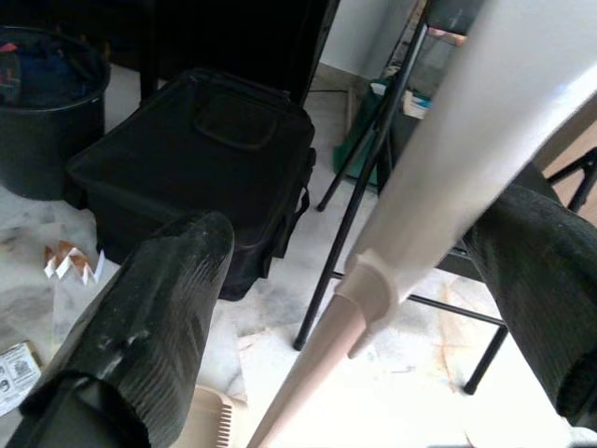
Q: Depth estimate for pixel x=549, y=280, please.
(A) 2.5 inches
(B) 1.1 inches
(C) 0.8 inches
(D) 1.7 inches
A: (A) 2.5 inches
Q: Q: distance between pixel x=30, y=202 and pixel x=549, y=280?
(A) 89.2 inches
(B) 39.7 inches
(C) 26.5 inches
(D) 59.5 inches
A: (B) 39.7 inches
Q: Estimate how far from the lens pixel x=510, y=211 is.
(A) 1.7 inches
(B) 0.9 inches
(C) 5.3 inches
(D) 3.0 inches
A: (D) 3.0 inches
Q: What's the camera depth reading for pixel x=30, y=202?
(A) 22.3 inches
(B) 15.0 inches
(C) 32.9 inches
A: (C) 32.9 inches
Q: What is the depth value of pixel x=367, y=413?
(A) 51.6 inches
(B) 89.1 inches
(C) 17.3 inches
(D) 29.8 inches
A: (D) 29.8 inches
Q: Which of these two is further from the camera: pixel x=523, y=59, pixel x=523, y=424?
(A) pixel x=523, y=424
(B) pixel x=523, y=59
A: (A) pixel x=523, y=424
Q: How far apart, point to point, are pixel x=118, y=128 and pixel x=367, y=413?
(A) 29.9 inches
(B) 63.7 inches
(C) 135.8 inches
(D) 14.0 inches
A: (A) 29.9 inches
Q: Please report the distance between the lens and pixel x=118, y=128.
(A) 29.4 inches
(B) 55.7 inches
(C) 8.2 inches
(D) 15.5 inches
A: (A) 29.4 inches
